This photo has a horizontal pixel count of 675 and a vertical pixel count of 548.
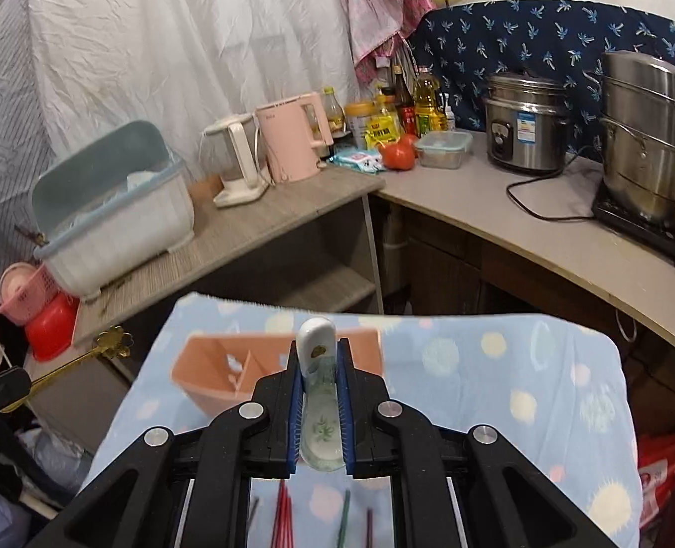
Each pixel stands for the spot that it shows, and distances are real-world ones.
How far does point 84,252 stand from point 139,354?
0.955 feet

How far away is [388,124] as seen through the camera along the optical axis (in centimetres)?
87.0

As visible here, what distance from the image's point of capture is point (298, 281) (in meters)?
1.047

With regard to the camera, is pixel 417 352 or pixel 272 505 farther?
pixel 417 352

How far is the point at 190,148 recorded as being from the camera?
79.7 cm

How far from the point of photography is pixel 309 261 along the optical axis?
1.129 meters

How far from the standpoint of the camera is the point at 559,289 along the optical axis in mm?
490

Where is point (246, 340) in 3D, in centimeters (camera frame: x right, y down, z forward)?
(-8.5, 6.3, 27.9)

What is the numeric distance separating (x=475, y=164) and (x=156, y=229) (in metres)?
0.843

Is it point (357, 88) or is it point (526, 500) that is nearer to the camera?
point (526, 500)

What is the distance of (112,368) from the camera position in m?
0.583

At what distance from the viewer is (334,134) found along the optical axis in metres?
0.960

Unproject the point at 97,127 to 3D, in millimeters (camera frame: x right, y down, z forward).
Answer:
(-656, -411, 589)

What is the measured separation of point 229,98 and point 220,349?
2.624ft

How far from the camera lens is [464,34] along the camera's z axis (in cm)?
79.3

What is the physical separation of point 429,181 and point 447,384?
1.837 ft

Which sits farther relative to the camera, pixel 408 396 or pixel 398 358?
pixel 398 358

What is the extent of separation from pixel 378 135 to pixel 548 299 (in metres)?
0.677

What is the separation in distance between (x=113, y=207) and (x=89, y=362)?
14.73 inches

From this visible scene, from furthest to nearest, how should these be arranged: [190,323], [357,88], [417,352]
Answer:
[357,88]
[190,323]
[417,352]

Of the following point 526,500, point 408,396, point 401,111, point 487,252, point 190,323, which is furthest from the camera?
point 401,111

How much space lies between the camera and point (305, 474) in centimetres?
28.4

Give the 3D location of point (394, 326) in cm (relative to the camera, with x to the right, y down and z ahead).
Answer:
(7.6, 6.9, 40.5)
